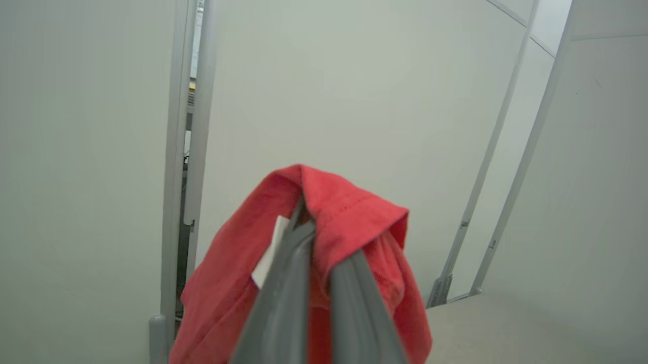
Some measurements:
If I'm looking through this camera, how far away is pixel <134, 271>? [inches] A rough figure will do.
I'd estimate 21 inches.
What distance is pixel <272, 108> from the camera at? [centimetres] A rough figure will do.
56 centimetres.
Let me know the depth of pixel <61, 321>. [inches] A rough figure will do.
About 20 inches from the camera.
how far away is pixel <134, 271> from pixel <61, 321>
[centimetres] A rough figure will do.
About 19 centimetres, straight-line.
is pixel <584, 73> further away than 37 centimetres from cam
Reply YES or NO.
YES
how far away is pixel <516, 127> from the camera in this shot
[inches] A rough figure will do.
Close to 35 inches.
